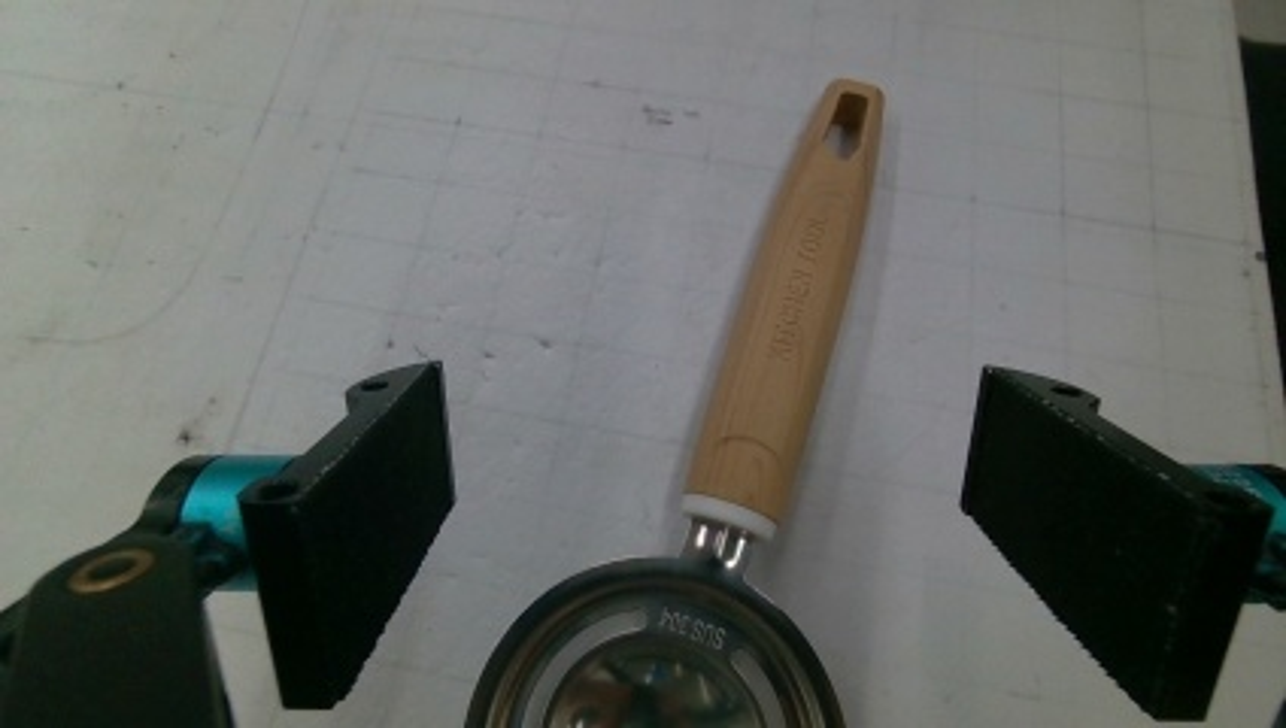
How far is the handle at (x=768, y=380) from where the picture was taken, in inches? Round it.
6 in

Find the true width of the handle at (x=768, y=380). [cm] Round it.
2 cm

